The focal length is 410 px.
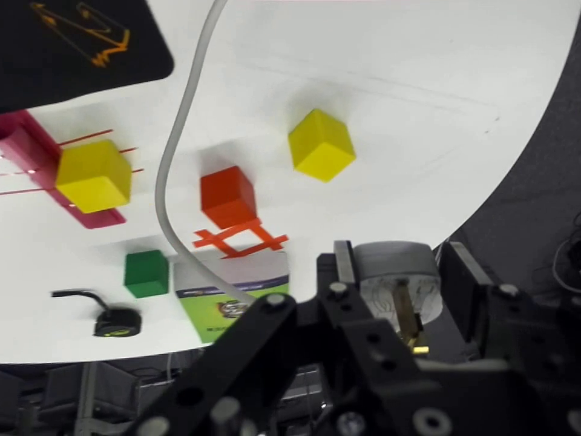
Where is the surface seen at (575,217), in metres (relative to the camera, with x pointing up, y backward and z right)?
(0.002, -2.249, 1.618)

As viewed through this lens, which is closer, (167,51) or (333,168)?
(167,51)

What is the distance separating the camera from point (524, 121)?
0.493m

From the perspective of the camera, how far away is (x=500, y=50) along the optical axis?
39.9 cm

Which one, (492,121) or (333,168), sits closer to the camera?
(333,168)

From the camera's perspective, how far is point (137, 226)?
56.4 cm

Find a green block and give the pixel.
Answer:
[146, 274]

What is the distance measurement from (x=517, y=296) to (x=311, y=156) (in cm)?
31.7

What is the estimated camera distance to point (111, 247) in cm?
59.5

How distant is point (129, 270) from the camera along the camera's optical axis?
1.986 feet

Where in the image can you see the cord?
[164, 175]

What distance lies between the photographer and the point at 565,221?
2.274m

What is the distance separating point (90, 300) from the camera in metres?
0.716

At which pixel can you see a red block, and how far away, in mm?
(228, 197), 474 mm

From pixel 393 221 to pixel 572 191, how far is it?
73.42 inches

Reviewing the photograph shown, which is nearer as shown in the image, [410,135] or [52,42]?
[52,42]

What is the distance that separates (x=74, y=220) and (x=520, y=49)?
0.545 meters

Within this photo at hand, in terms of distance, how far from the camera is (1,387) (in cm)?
277.1

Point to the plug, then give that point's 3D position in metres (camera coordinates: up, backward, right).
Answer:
(398,284), at (-0.025, -0.153, 0.041)

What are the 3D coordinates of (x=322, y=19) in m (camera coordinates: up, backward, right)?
(0.168, -0.350, 0.028)

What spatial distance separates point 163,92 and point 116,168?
9.7 cm
